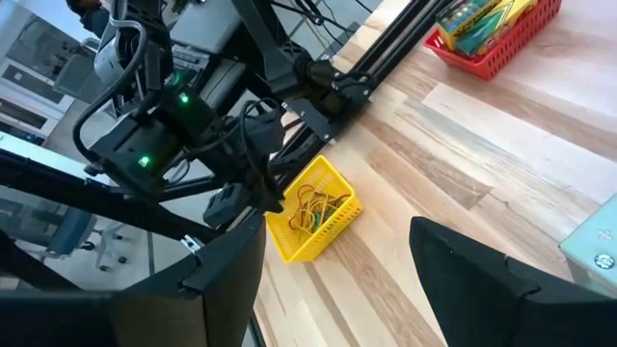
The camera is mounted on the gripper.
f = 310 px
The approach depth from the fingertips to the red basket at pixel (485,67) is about 35.3 centimeters.
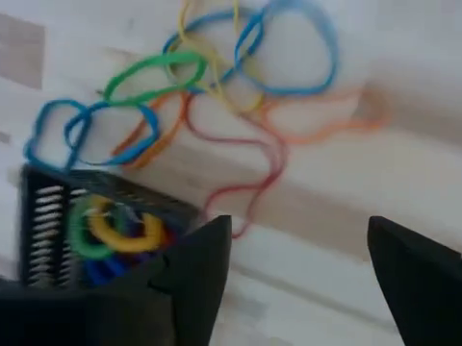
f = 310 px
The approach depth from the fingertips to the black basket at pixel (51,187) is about 9.1 centimeters.
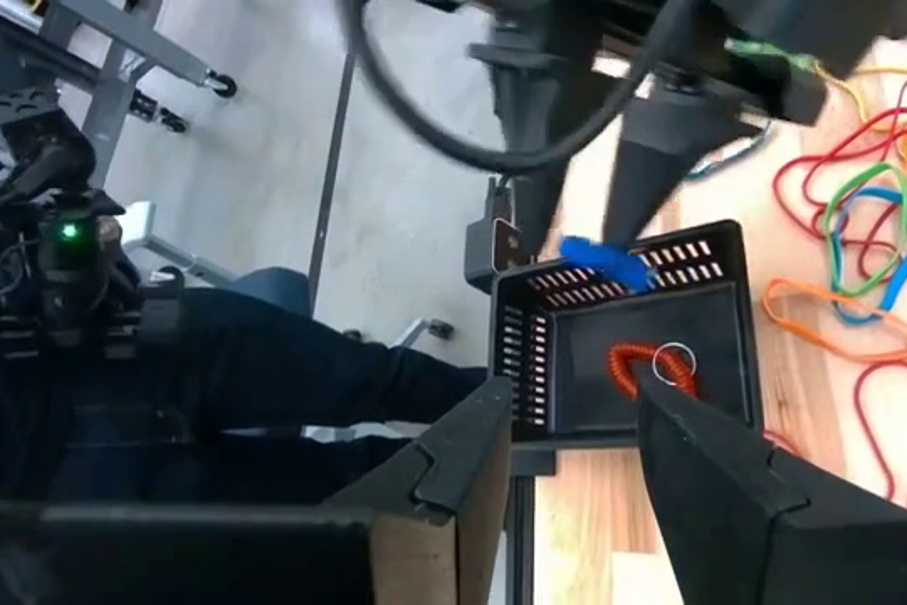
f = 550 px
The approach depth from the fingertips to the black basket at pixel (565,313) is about 25.8 centimeters.
